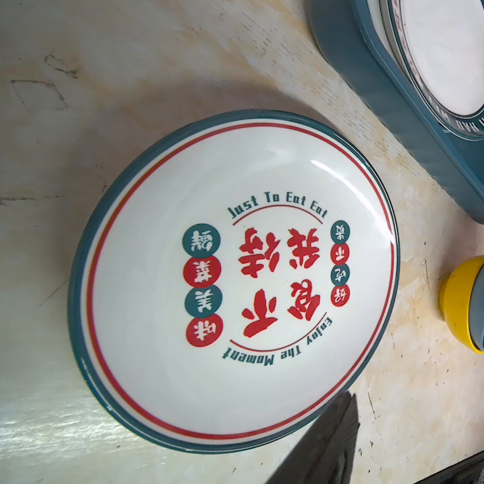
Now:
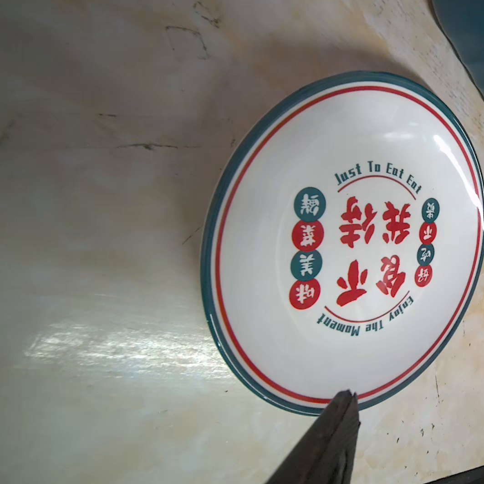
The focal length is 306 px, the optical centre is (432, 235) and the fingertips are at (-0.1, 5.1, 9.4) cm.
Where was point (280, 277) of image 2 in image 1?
[173, 317]
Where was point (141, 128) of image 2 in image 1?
out of view
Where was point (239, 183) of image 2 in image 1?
[109, 228]
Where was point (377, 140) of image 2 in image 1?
[270, 171]
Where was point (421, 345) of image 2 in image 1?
[344, 364]
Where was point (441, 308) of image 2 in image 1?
[363, 325]
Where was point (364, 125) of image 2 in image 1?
[253, 159]
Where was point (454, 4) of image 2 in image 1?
[334, 45]
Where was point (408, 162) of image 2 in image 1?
[309, 189]
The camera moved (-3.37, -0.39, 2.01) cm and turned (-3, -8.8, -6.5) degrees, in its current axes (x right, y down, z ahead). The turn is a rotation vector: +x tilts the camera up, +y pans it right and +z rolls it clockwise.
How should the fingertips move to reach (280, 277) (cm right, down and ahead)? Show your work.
In image 1: (173, 317)
Lens distortion: small
Corrected for the turn = (173, 317) rotated by (3, 8.8, 6.5) degrees = (241, 269)
Parallax in x = 241 − 280 = -39 px
Pixels from centre = 241 − 432 = -191 px
Depth = (focal length × move right − pixels from centre × move ahead) ÷ parallax = (306 × (-3.37) − (-191) × 2.01) ÷ (-39) = (-1031.22 − (-383.91)) ÷ (-39) = -647.31 ÷ (-39) = 16.6 cm
Right of the camera ≈ -8.3 cm
Down from the camera ≈ 2.1 cm
Offset = (right, down, depth) − fingertips = (-8.3, 2.1, 16.6) − (-0.1, 5.1, 9.4) = (-8.2, -3.0, 7.2) cm
If I closed now, would that point be between the fingertips? no
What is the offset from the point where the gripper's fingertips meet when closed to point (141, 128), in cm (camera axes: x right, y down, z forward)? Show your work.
In image 1: out of view, so can't triangulate
Estimated depth ≈ 12.5 cm
Right of the camera ≈ -12.0 cm
Down from the camera ≈ -4.1 cm
Offset = (right, down, depth) − fingertips = (-12.0, -4.1, 12.5) − (-0.1, 5.1, 9.4) = (-11.9, -9.2, 3.1) cm
If I closed now, would that point be between the fingertips? no
